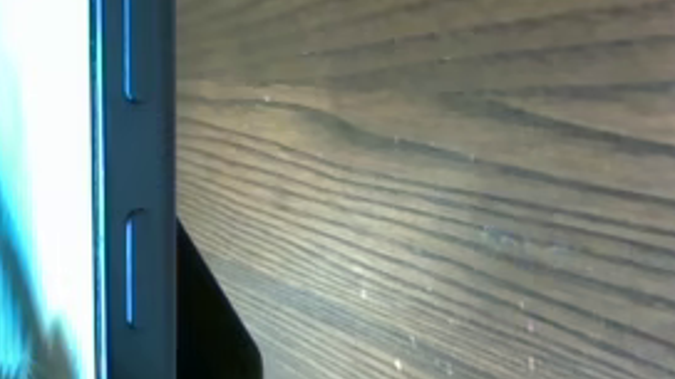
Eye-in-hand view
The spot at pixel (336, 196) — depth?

Estimated at 24 cm.

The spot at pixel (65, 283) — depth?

Estimated at 7 cm.

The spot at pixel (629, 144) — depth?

Estimated at 16 cm.

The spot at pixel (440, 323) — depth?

Estimated at 23 cm.

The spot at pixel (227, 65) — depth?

Estimated at 26 cm.

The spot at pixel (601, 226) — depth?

Estimated at 17 cm.

